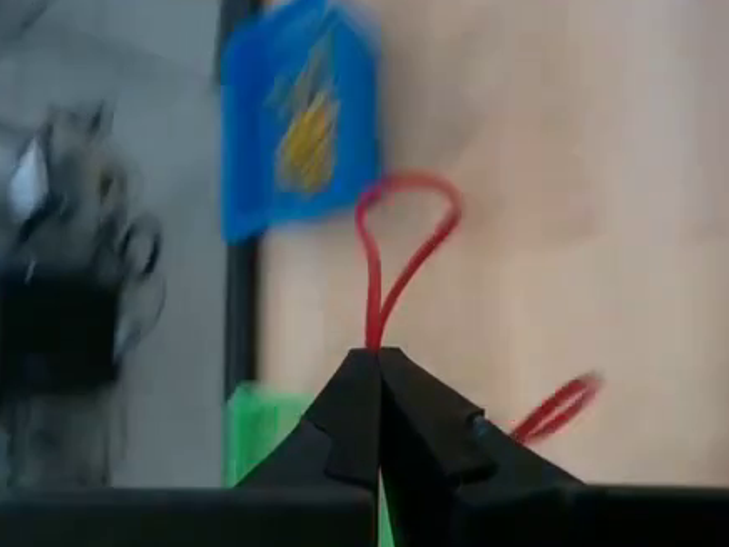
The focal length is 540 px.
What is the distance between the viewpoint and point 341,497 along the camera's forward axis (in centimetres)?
3.4

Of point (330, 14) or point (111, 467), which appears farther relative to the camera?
point (111, 467)

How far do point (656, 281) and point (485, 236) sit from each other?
0.090 meters

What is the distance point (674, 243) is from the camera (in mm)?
252

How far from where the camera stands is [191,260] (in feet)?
6.604

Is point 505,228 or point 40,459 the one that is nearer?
point 505,228

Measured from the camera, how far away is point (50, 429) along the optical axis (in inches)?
98.17

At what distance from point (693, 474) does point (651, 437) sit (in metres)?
0.020

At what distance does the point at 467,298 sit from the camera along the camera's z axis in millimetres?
315

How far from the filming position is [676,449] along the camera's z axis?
0.241m

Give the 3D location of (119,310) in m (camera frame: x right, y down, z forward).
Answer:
(-1.082, 0.163, 2.322)

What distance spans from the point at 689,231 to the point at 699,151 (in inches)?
1.43

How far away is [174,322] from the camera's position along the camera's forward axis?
6.670 feet

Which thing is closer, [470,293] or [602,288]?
[602,288]

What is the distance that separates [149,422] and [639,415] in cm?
213.3

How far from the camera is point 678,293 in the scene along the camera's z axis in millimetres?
249

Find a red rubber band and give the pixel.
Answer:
(403, 245)

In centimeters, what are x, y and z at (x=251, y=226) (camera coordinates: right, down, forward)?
(-7.6, -3.1, 36.2)
